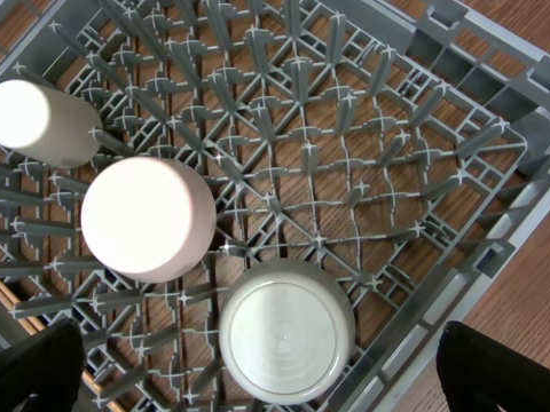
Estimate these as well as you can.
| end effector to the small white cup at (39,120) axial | 9.1 inches |
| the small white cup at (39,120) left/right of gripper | Left |
